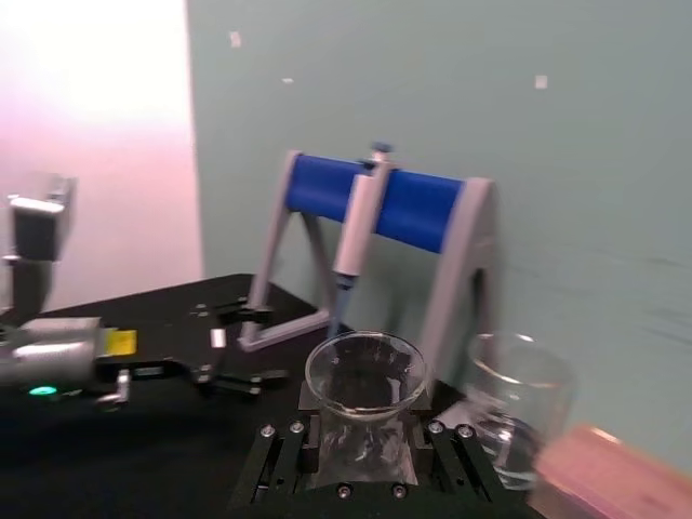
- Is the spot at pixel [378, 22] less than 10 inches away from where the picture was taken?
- no
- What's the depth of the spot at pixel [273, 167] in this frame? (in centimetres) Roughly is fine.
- Approximately 76 centimetres.
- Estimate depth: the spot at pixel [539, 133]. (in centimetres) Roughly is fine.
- Looks like 40 centimetres.
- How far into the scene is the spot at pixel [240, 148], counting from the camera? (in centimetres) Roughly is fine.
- Close to 83 centimetres.
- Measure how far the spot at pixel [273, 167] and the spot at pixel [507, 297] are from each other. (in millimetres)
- Looks like 473 millimetres.
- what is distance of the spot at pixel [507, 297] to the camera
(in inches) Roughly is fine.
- Roughly 18 inches from the viewpoint.
